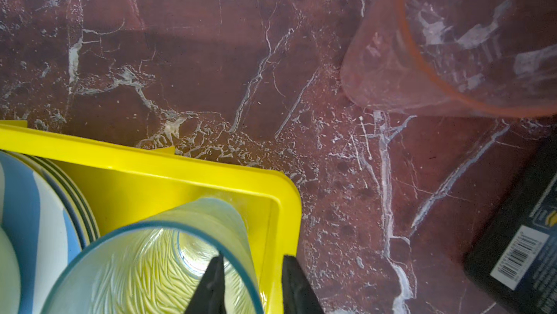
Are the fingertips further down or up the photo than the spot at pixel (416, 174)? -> down
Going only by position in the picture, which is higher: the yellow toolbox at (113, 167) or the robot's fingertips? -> the yellow toolbox at (113, 167)
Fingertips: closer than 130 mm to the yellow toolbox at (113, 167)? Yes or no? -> yes
